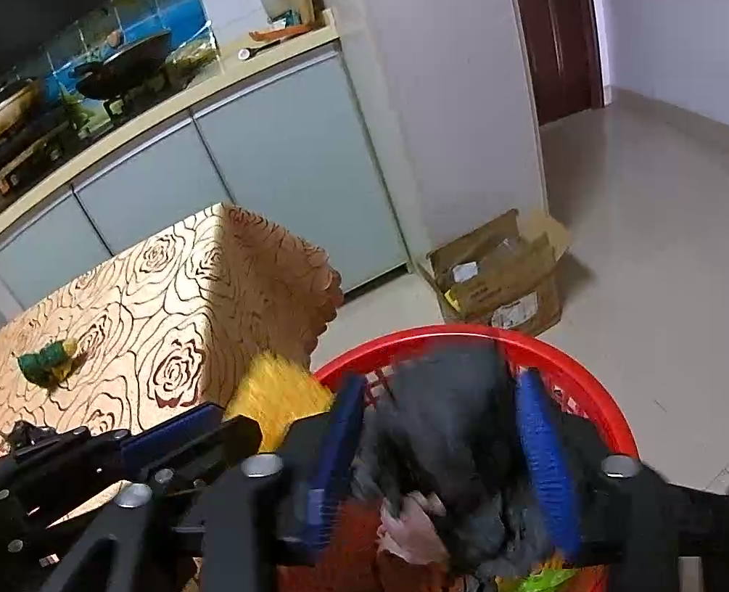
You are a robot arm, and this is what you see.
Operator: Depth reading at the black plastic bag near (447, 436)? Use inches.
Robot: About 4.6 in.
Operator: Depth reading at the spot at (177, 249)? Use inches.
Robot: About 19.2 in.
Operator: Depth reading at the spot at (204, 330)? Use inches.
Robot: About 13.6 in.
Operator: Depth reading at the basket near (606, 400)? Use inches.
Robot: About 7.5 in.
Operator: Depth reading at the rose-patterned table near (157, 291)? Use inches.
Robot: About 16.9 in.
